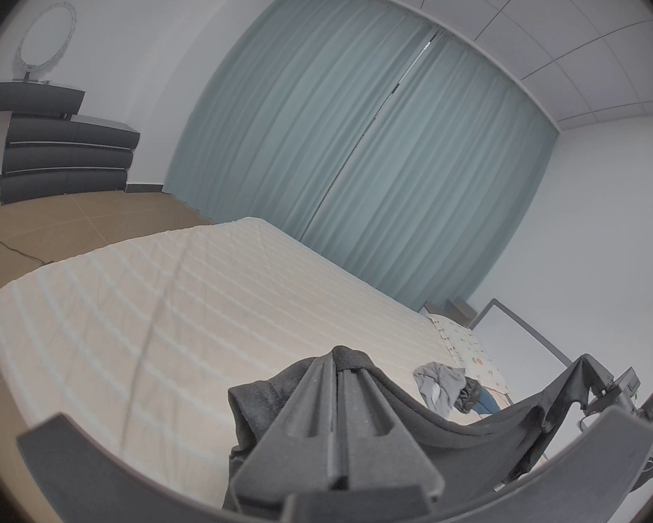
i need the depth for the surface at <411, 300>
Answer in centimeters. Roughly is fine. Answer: 174 cm
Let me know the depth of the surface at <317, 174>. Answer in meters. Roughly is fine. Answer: 1.52 m
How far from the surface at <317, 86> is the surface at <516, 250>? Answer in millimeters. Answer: 2265 mm
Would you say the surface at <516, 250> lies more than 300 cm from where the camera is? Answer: No
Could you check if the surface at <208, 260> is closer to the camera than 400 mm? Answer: No
